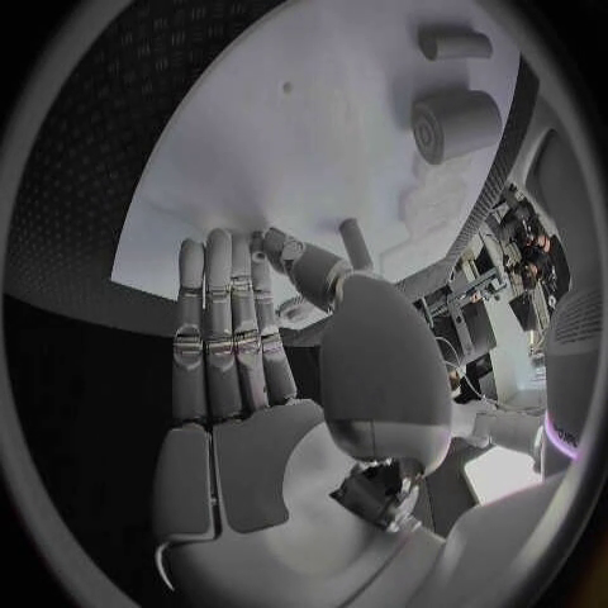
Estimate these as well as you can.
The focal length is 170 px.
Question: Please report the distance between the lens and point (412,285).
Answer: 40.6 cm.

Question: Point (438,236) is less than 10 cm from camera, true?
Answer: No.

Question: Is point (356,166) at less than 5 cm from the camera?
Answer: No.

Question: What depth would a depth sensor at the camera report for point (213,179)?
Answer: 7.8 cm.

Question: Can you tell how far point (267,203) is from the camera?
Answer: 10.4 cm.

Question: Point (436,233) is how far from the camera?
Answer: 18.6 cm.

Question: Tell me how far it is between point (213,179) and point (412,285).
Answer: 48.4 cm.

